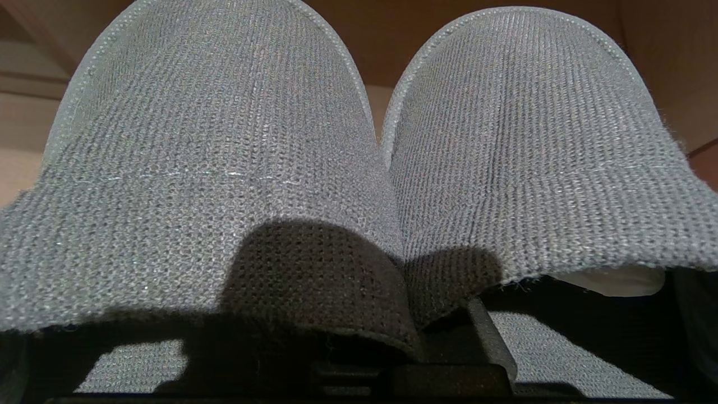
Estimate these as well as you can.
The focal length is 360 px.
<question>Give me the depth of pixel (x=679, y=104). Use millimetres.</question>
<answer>734</answer>
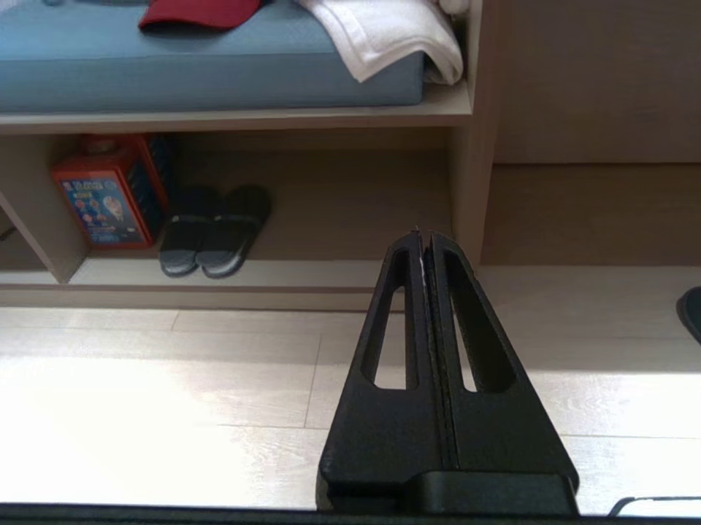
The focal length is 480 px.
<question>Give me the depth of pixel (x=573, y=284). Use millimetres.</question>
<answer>959</answer>
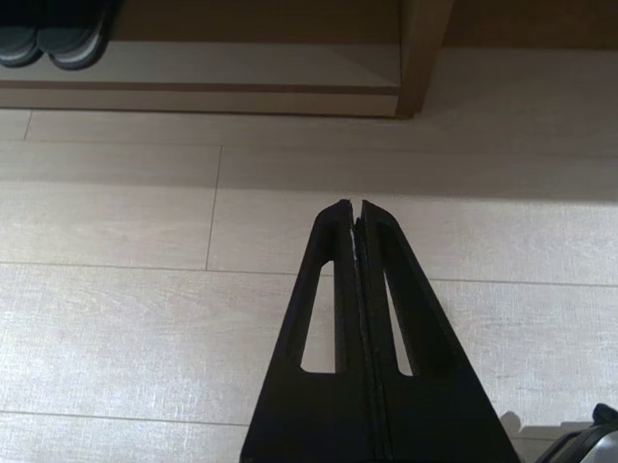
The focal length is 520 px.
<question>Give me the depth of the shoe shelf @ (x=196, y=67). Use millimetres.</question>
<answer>741</answer>
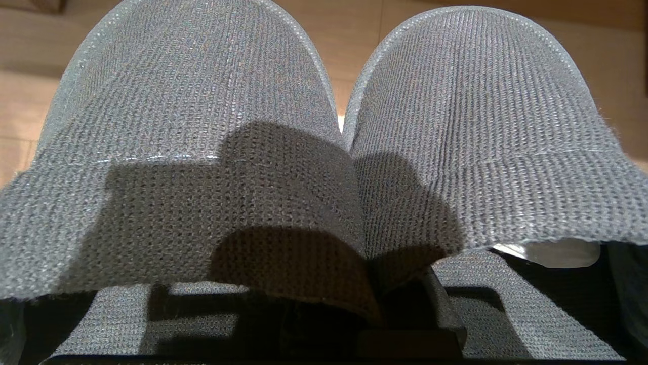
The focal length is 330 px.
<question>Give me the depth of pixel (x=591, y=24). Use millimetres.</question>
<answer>637</answer>
